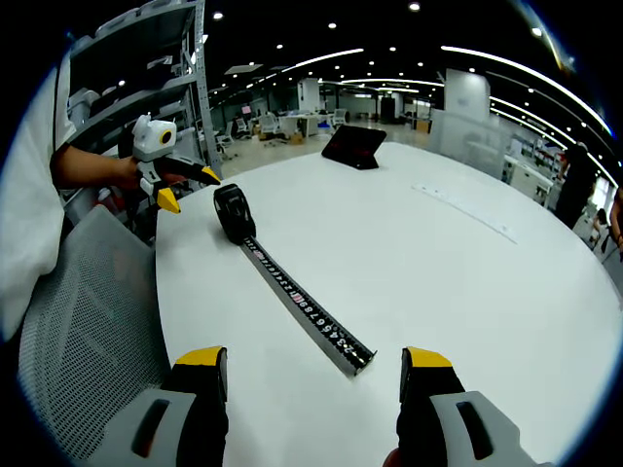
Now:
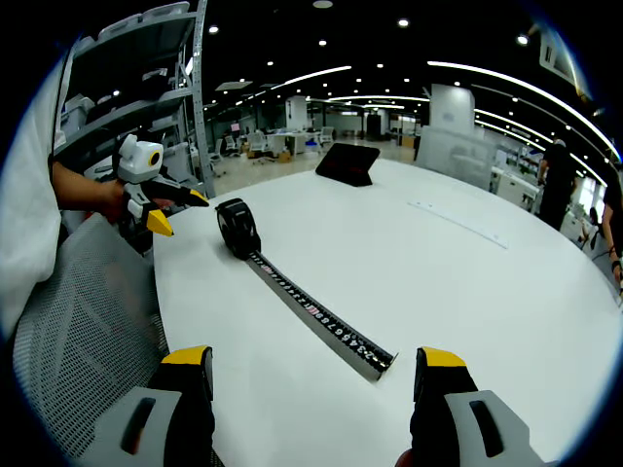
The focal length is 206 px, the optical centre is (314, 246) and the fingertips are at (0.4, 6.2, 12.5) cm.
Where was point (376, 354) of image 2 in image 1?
[355, 348]
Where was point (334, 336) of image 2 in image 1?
[315, 326]
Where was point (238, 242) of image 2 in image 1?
[233, 227]
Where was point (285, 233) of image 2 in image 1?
[283, 217]
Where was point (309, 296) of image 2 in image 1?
[295, 283]
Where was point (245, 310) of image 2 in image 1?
[235, 296]
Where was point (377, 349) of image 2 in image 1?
[357, 344]
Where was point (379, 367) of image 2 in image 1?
[357, 362]
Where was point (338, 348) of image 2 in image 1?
[318, 340]
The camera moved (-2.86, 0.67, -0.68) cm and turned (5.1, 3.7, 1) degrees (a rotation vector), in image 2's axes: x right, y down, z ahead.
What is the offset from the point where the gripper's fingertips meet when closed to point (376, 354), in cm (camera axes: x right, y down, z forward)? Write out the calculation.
Match in image 1: (355, 348)
Lens distortion: too large to triangulate
Estimated depth ≈ 16.6 cm
Right of the camera ≈ 5.7 cm
Down from the camera ≈ 9.9 cm
From the fingertips = (right, down, depth) - fingertips = (5.7, 9.9, 16.6) - (0.4, 6.2, 12.5) = (5.3, 3.7, 4.1) cm
Between the fingers? no
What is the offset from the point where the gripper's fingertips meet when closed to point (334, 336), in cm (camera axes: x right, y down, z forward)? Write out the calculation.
Match in image 1: (315, 326)
Lens distortion: small
Without the rotation = (315, 326) rotated by (-5.1, -3.7, -1) degrees = (303, 348)
Shift in x = 303 - 334 = -31 px
Pixels from centre = 303 - 314 = -11 px
Depth = (focal length · move right - pixels from centre · move ahead) / shift = (206 · (-2.86) - (-11) · (-0.68)) / (-31) = (-589.16 - 7.48) / (-31) = -596.64 / (-31) = 19.2 cm
Right of the camera ≈ 2.0 cm
Down from the camera ≈ 9.0 cm
From the fingertips = (right, down, depth) - fingertips = (2.0, 9.0, 19.2) - (0.4, 6.2, 12.5) = (1.6, 2.8, 6.7) cm
Between the fingers? no
